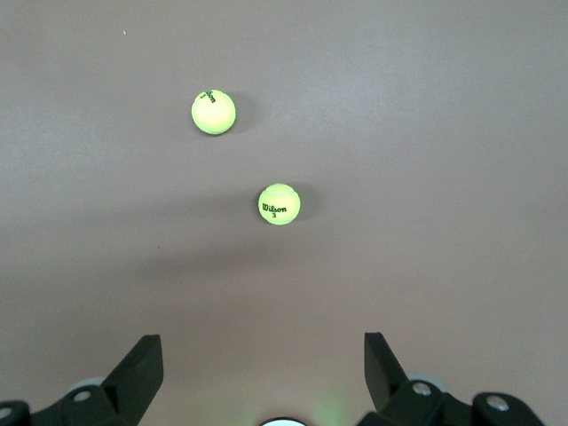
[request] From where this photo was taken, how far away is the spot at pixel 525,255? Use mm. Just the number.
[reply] 621
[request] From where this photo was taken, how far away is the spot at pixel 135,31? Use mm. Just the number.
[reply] 552
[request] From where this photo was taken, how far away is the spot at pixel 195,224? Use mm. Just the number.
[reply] 618
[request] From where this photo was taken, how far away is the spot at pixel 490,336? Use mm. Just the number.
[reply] 656
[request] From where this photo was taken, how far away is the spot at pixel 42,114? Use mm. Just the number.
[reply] 581
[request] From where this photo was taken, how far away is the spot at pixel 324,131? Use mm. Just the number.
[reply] 582
